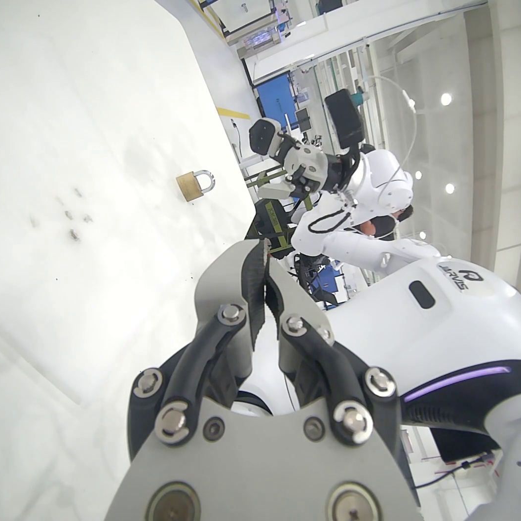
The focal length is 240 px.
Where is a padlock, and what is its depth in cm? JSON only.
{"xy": [189, 185], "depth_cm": 41.0}
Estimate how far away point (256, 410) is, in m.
0.440
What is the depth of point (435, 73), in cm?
377.0
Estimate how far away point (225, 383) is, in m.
0.086
